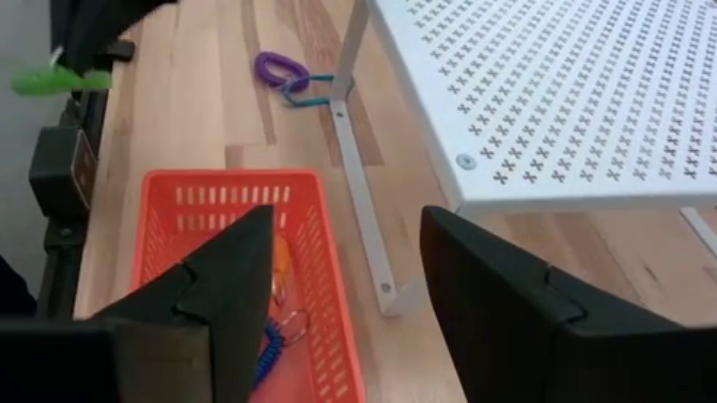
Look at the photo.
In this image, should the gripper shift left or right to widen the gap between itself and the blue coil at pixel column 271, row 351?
right
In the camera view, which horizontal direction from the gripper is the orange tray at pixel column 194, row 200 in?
left
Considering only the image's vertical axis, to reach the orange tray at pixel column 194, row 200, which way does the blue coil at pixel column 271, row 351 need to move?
up
